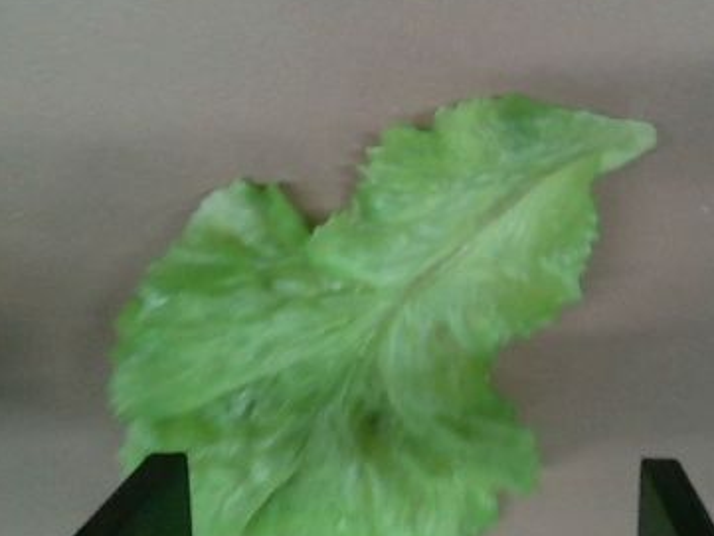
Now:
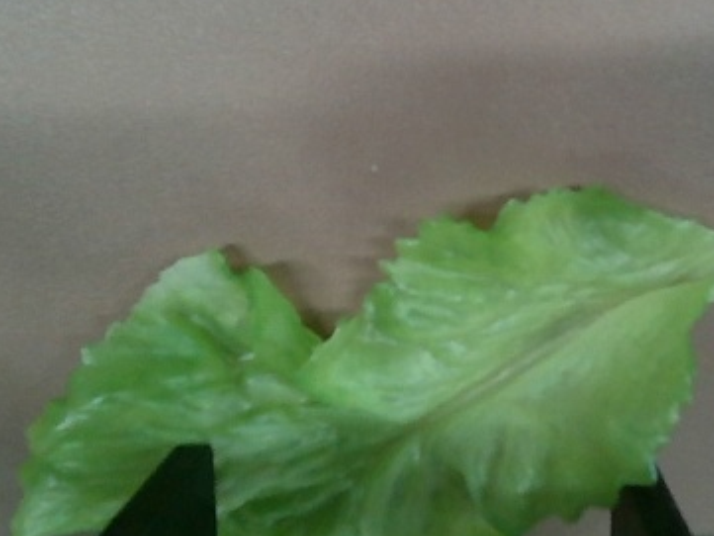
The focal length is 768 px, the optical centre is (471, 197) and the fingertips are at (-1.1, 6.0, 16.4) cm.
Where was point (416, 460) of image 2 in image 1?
[409, 319]
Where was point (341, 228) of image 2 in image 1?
[331, 146]
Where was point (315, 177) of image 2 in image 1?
[310, 110]
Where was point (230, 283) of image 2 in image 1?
[250, 210]
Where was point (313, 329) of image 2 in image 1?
[316, 224]
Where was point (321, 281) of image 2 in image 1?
[318, 189]
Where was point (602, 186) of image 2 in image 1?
[516, 93]
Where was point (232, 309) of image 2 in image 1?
[252, 231]
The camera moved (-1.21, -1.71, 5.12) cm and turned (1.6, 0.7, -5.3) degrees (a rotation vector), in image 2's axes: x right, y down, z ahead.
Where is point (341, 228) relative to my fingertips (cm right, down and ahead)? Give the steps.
Match in image 1: (331, 146)
Lens distortion: small
Corrected for the turn = (331, 146) rotated by (-1.6, -0.7, 5.3) degrees = (326, 154)
Shift in y = 154 - 228 = -74 px
Pixels from centre = 154 - 197 = -43 px
Depth = (focal length * move down - pixels from centre * move ahead) / shift = (768 * (-1.71) - (-43) * 5.12) / (-74) = (-1313.28 - (-220.16)) / (-74) = -1093.12 / (-74) = 14.8 cm
Right of the camera = (x - centre x) * depth / focal length = (341 - 471) * 14.8 / 768 = -2.5 cm
Down from the camera = (y - centre y) * depth / focal length = (228 - 197) * 14.8 / 768 = 0.6 cm
From the fingertips = (right, down, depth) - fingertips = (-2.5, 0.6, 14.8) - (-1.1, 6.0, 16.4) = (-1.4, -5.4, -1.6) cm
Between the fingers? no
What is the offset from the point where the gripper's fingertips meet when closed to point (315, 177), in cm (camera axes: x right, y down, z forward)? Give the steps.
Match in image 1: (310, 110)
Lens distortion: small
Corrected for the turn = (310, 110) rotated by (-1.6, -0.7, 5.3) degrees = (308, 117)
Shift in y = 117 - 177 = -60 px
Pixels from centre = 117 - 197 = -80 px
Depth = (focal length * move down - pixels from centre * move ahead) / shift = (768 * (-1.71) - (-80) * 5.12) / (-60) = (-1313.28 - (-409.6)) / (-60) = -903.68 / (-60) = 15.1 cm
Right of the camera = (x - centre x) * depth / focal length = (315 - 471) * 15.1 / 768 = -3.1 cm
Down from the camera = (y - centre y) * depth / focal length = (177 - 197) * 15.1 / 768 = -0.4 cm
From the fingertips = (right, down, depth) - fingertips = (-3.1, -0.4, 15.1) - (-1.1, 6.0, 16.4) = (-2.0, -6.4, -1.3) cm
Between the fingers? no
